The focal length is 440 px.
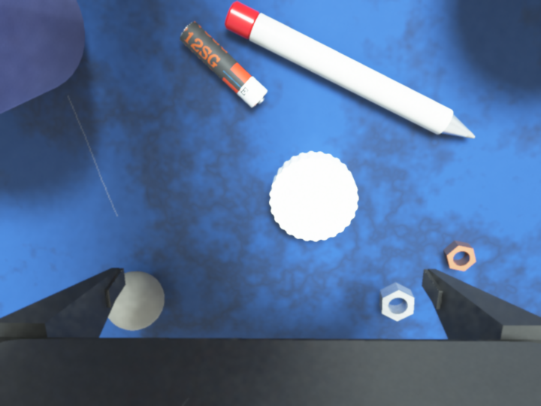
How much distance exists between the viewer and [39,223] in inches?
9.34

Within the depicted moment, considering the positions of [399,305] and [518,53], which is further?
[399,305]

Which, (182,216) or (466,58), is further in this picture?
(182,216)

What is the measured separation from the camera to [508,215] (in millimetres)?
217

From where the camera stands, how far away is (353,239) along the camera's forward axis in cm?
22.7

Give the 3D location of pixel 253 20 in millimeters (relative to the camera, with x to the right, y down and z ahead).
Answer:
(-7, -77, 185)

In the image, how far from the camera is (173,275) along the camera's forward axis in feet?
0.794

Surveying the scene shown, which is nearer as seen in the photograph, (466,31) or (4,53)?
(4,53)

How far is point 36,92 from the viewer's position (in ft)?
0.593

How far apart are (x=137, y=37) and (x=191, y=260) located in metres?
0.115

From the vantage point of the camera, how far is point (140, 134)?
0.217 metres

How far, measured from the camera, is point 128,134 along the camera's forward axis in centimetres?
21.7

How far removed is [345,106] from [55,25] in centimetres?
12.6

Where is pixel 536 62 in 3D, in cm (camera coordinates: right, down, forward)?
(11.7, -6.2, 19.3)

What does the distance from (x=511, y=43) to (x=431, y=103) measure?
0.043 m

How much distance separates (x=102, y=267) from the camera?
243mm

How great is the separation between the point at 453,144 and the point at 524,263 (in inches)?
2.97

